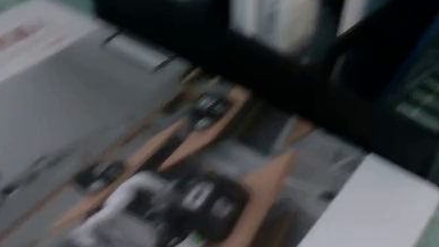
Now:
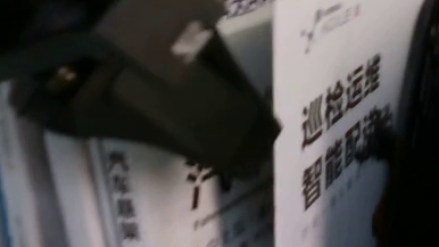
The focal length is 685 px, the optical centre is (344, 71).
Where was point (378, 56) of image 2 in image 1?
out of view
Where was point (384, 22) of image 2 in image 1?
out of view
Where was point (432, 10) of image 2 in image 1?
out of view
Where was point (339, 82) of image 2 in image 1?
out of view
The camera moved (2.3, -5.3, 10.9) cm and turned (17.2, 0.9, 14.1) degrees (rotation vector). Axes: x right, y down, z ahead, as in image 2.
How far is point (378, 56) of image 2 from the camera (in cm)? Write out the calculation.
In image 1: out of view, so can't triangulate
Depth ≈ 32.6 cm
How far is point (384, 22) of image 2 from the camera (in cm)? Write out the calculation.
In image 1: out of view, so can't triangulate
Depth ≈ 32.5 cm
